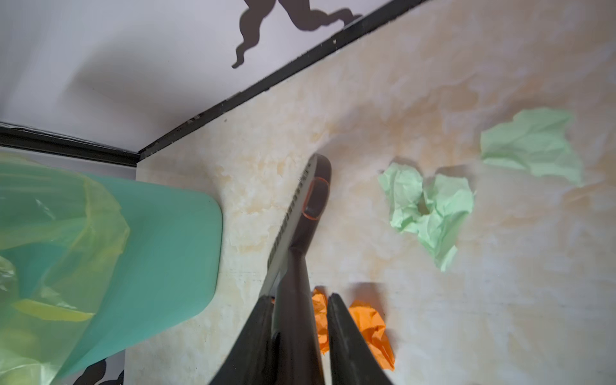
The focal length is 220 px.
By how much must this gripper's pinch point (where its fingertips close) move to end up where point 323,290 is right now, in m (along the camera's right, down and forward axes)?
(0.028, 0.062, 0.147)

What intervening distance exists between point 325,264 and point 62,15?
413 mm

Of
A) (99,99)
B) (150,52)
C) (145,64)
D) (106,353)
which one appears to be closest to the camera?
(106,353)

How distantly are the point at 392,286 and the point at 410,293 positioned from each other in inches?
0.61

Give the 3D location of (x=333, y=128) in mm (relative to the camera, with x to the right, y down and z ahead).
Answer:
(41, -60, 257)

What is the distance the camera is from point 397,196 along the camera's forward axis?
0.207 m

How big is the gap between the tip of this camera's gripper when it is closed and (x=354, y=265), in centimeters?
14.6

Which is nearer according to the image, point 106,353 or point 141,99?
point 106,353

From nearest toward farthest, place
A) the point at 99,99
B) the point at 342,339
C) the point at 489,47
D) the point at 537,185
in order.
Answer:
the point at 342,339, the point at 537,185, the point at 489,47, the point at 99,99

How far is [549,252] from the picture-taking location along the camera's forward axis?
15.1 cm

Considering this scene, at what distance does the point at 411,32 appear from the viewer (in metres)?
0.220

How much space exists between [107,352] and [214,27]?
1.224ft

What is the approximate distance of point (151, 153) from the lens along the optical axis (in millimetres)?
545

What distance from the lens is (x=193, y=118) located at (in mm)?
461

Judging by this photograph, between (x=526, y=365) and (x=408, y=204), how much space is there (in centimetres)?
12.6

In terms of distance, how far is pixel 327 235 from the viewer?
0.246 m

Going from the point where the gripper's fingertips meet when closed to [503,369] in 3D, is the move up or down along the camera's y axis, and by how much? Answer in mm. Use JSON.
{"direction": "down", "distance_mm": 76}

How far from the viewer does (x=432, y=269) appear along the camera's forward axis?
188 mm

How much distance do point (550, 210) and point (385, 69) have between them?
0.176 meters

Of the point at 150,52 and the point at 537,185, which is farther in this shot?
the point at 150,52

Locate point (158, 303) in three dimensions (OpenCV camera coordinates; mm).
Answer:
(-166, 134, 255)

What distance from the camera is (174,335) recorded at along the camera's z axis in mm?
386

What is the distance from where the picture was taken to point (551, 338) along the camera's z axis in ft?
0.481

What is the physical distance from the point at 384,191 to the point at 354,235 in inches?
2.06

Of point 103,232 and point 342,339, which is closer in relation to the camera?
point 342,339

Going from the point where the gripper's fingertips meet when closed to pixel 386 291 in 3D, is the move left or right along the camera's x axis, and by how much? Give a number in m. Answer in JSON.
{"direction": "right", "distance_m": 0.084}

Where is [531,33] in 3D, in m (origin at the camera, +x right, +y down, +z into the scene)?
(0.183, -0.110, 0.169)
